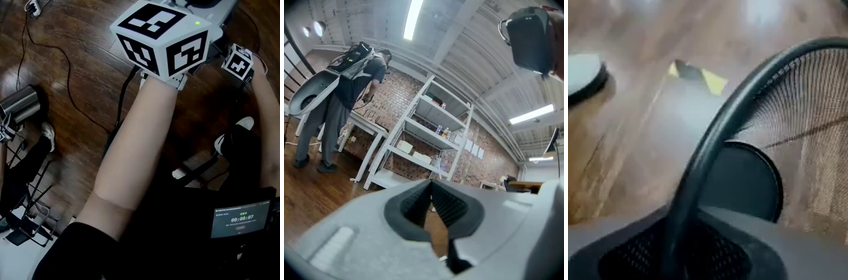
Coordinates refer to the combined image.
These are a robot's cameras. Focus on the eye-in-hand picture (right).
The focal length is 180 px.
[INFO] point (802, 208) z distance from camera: 35.4 centimetres
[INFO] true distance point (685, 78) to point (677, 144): 15.4 centimetres
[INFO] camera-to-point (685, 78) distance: 39.2 centimetres
